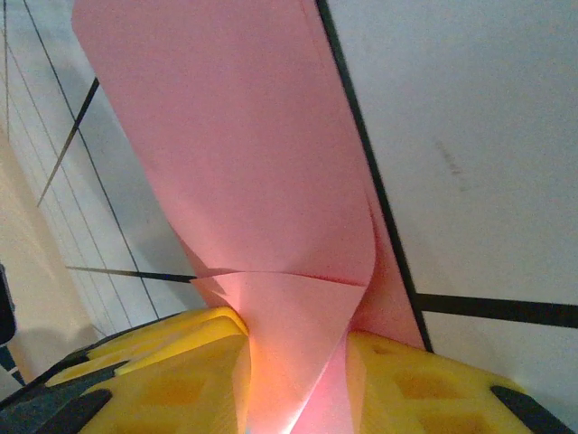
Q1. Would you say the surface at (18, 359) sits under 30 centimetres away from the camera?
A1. No

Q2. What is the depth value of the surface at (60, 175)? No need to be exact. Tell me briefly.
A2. The surface at (60, 175) sits about 31 centimetres away.

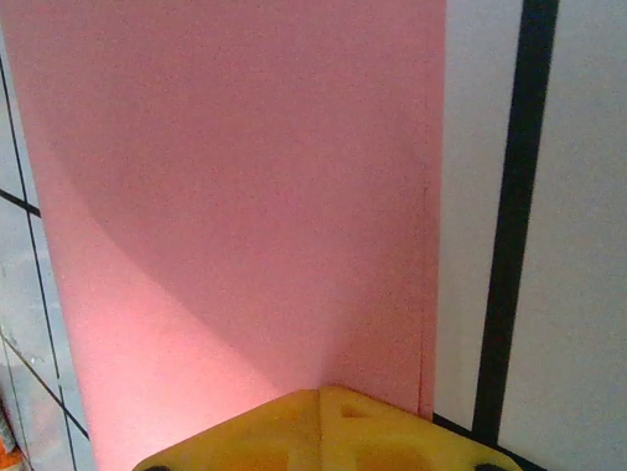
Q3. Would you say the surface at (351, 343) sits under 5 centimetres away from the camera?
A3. No

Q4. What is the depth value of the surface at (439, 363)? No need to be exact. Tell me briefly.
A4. The surface at (439, 363) sits about 7 centimetres away.

